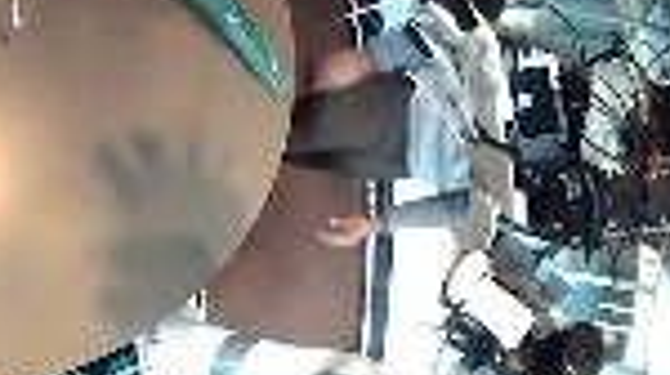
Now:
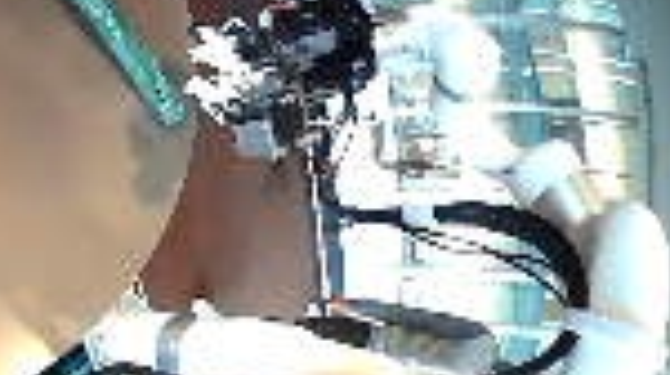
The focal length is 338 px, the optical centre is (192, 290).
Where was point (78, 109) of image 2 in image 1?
[177, 102]
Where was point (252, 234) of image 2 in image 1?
[304, 270]
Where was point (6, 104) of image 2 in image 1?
[109, 81]
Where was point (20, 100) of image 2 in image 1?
[123, 80]
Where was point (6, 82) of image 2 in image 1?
[113, 60]
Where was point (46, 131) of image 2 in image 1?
[144, 117]
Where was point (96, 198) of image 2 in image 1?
[180, 195]
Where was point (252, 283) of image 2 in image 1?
[296, 320]
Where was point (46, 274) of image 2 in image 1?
[118, 261]
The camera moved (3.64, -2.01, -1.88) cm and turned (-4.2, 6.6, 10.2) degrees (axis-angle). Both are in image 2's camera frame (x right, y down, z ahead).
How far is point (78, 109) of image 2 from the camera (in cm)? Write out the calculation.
Same point in image 1: (177, 102)
Lens distortion: too large to triangulate
Estimated depth ≈ 36.1 cm
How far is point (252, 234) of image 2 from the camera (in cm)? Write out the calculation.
Same point in image 1: (304, 270)
Lens distortion: small
Corrected for the turn = (304, 270) rotated by (4.2, -6.6, -10.2) degrees = (256, 230)
Disparity in x = 256 − 252 = 4 px, too small to triangulate
Estimated depth ≈ 231.4 cm
